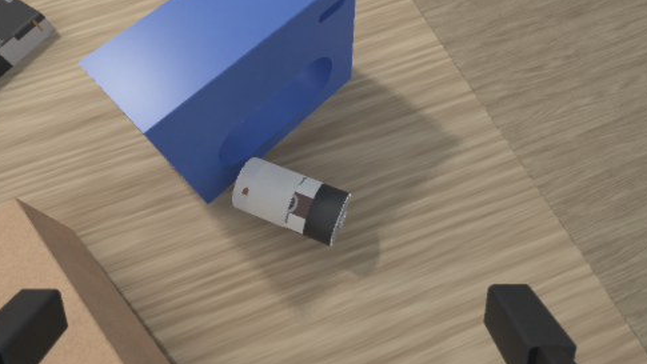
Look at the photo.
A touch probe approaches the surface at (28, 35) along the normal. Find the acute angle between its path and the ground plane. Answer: 1 deg
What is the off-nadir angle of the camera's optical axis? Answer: 21 deg
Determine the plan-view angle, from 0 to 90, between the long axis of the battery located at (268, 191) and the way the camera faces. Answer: 63 deg
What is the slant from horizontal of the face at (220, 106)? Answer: 90 deg
